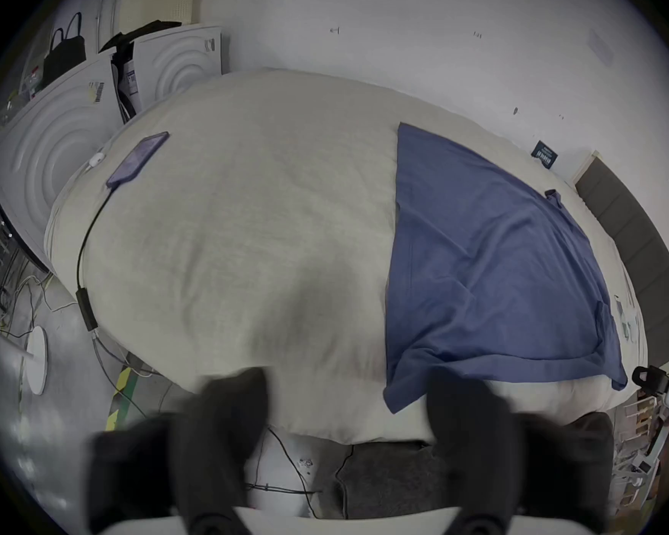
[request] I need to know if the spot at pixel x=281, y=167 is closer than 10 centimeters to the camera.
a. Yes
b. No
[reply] b.
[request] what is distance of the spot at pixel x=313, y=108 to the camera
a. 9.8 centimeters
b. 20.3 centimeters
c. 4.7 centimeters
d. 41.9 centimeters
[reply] d.
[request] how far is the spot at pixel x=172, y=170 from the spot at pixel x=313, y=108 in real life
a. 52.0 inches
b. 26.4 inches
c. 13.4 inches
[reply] c.
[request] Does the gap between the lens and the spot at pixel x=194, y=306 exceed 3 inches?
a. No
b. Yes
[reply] b.
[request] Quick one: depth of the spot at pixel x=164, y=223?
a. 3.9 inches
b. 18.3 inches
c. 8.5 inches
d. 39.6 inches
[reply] c.
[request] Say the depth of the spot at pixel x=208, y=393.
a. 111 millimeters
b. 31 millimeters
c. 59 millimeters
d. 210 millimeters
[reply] c.
